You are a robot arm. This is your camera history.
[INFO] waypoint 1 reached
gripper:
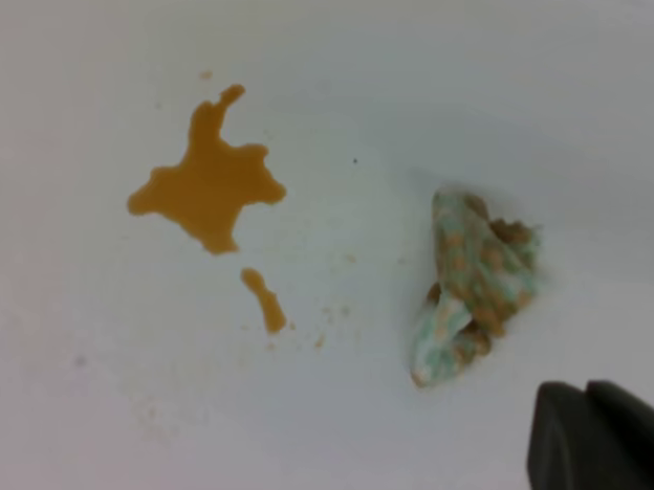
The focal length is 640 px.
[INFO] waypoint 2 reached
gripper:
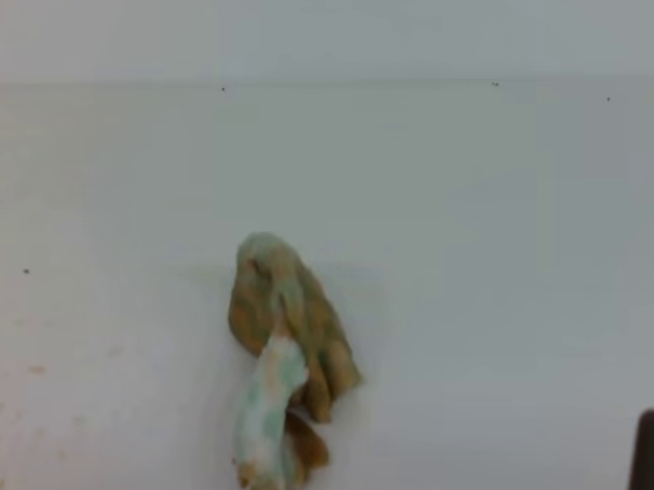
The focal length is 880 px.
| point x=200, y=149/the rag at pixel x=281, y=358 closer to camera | The rag at pixel x=281, y=358 |
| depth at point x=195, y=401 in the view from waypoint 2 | 36.2 cm |
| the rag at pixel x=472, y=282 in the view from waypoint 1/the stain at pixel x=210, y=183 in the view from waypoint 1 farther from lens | The stain |
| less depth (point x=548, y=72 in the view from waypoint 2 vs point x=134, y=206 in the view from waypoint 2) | Point x=134, y=206 in the view from waypoint 2 |
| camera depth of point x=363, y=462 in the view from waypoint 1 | 36.2 cm |
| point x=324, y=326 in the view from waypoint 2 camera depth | 36.4 cm |
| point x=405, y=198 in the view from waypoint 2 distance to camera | 48.1 cm |
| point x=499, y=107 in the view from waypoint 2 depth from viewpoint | 56.4 cm |
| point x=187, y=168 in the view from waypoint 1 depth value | 43.7 cm |
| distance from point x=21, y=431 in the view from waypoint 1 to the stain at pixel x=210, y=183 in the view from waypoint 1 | 19.1 cm |
